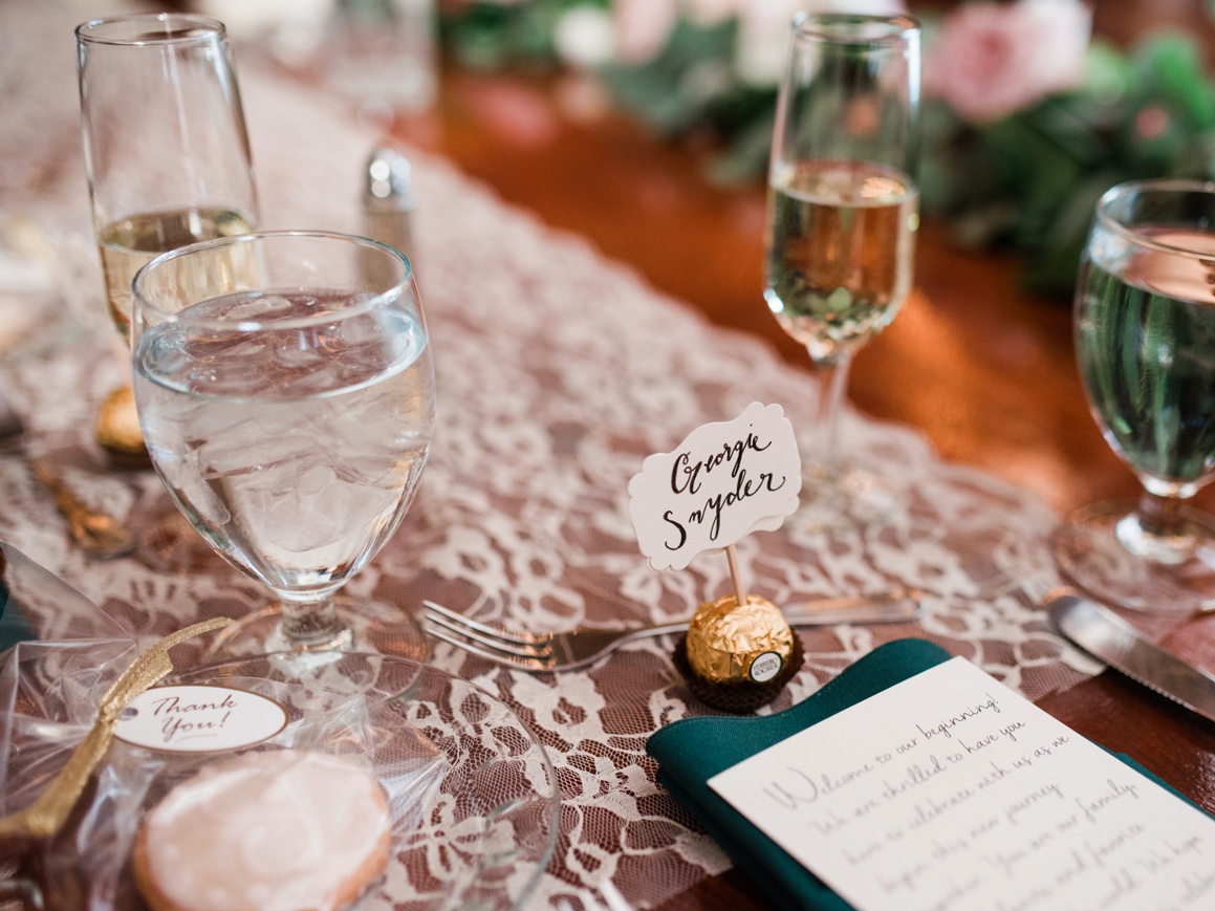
The length of the round paper tag near <200, 719> is what (inches)? No need to be exact.
Answer: 2
Estimate the place card on stick near <715, 520>'s real width, not how big it looks in the image. In inches, please. No need to be exact.
Answer: 2
how far away is the water glass with ice near <1189, 374> from the round paper tag near <200, 719>
In inches, please. No need to be exact.
Answer: 13
How long does the place card on stick near <715, 520> measure from end to end (inches)? No need to be exact.
Answer: 3
What depth does the camera see the place card on stick near <715, 520> at (inches)? No need to be exact.
Answer: 17
